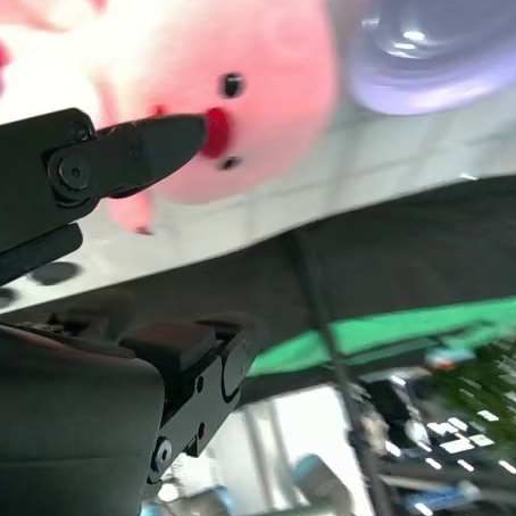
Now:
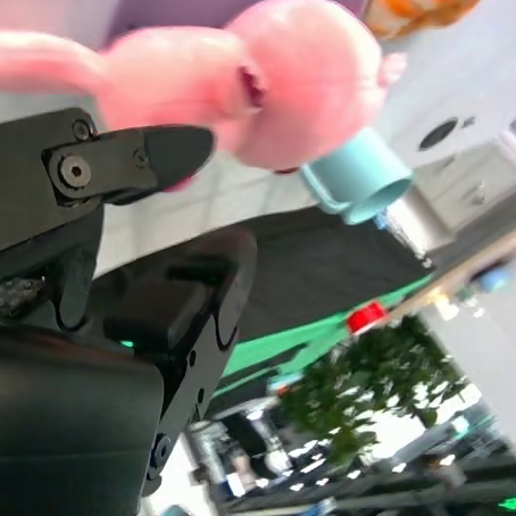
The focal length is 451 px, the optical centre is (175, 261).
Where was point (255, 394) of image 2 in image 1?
[408, 363]
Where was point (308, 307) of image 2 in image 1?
[500, 283]
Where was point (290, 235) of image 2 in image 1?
[488, 199]
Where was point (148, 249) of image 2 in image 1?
[335, 210]
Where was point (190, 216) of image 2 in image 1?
[388, 178]
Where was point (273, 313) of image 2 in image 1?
[455, 284]
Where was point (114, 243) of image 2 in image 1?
[304, 203]
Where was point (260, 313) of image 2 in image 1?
[440, 283]
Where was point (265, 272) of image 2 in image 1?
[451, 238]
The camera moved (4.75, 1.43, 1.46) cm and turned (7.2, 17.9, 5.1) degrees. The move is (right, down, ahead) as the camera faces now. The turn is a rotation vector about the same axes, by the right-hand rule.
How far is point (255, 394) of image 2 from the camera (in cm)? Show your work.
In image 1: (408, 363)
Lens distortion: small
Corrected for the turn = (408, 363) rotated by (-7.2, -17.9, -5.1) degrees = (264, 397)
Shift in x = 264 − 255 = 9 px, too small to triangulate
Estimated depth ≈ 139.7 cm
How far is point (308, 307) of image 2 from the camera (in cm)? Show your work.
In image 1: (500, 283)
Lens distortion: too large to triangulate
Estimated depth ≈ 91.2 cm
